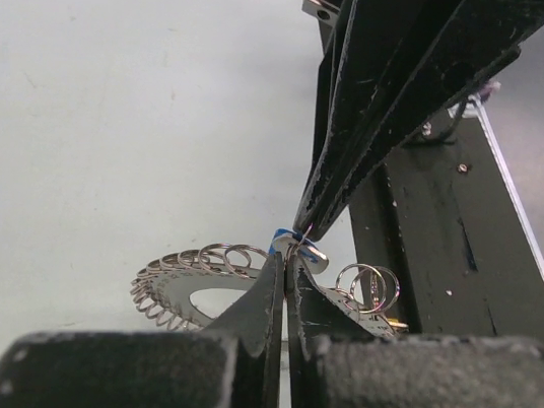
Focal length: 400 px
camera depth of the surface at (206, 18) (centimeters) = 47.4
the surface at (468, 12) depth estimate (centimeters) = 10.1
the surface at (87, 219) or the surface at (466, 61) farther away = surface at (87, 219)
sensor-to-surface at (292, 145) distance (centimeters) = 38.8
measured depth of the surface at (241, 211) (centimeters) = 34.7
the surface at (468, 12)–the surface at (87, 219) distance (centimeters) = 31.5
camera-to-surface at (487, 166) distance (centimeters) = 38.7
d(the surface at (487, 166), the surface at (241, 211)) (centimeters) = 24.9
